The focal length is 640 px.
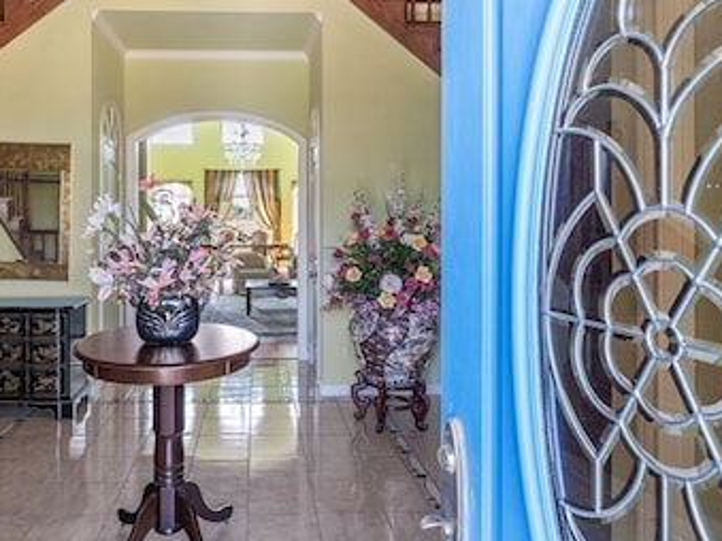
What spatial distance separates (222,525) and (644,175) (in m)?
2.78

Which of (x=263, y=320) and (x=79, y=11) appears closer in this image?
(x=79, y=11)

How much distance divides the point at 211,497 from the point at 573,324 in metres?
2.87

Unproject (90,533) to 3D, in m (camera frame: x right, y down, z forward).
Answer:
(-1.22, 1.17, 2.84)

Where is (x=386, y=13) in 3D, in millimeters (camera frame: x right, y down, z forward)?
(182, -1999, 4913)

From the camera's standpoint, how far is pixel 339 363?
510 cm

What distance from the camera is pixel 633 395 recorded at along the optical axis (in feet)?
2.45

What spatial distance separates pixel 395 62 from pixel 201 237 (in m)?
2.98

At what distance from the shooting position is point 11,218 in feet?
14.7

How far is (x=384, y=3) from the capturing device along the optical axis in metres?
4.90

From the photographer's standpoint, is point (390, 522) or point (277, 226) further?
point (277, 226)

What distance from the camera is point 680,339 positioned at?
26.8 inches

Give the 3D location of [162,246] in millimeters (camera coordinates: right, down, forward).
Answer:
(-813, -101, 2530)

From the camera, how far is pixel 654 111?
2.25 ft

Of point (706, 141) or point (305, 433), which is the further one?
point (305, 433)

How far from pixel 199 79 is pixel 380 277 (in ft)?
10.5

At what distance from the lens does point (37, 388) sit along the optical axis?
4.19 metres

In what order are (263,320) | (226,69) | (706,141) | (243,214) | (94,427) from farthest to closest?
(243,214)
(263,320)
(226,69)
(94,427)
(706,141)

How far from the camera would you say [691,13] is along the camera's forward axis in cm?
64

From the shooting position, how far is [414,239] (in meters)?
4.20

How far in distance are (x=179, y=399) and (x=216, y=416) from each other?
6.68ft

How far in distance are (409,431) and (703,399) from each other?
3853mm

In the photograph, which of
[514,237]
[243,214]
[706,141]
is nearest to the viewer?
[706,141]
